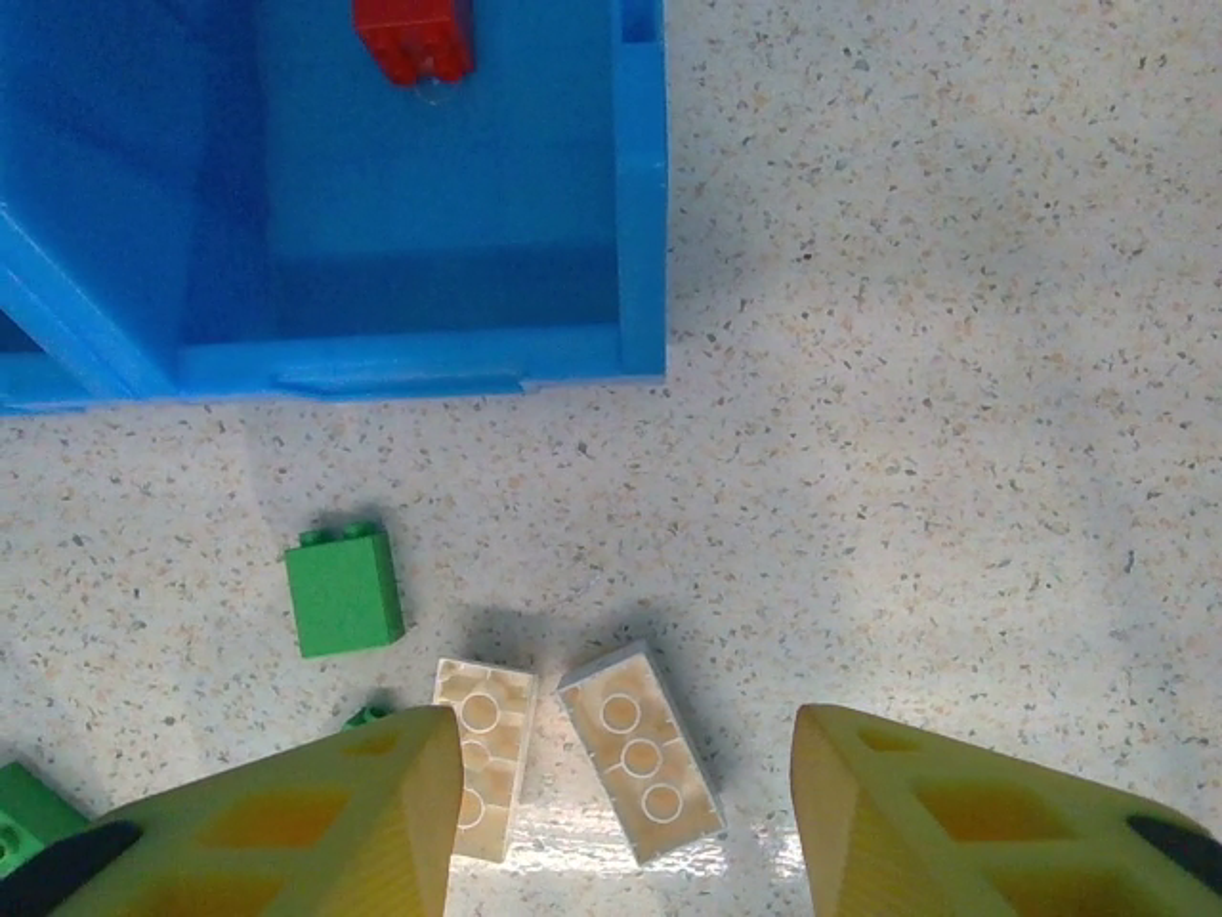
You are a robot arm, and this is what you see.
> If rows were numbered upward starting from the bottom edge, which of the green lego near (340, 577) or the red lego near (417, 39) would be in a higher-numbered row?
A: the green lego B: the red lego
B
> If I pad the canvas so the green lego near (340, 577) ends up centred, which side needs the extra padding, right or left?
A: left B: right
A
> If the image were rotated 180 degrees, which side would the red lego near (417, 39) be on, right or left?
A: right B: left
A
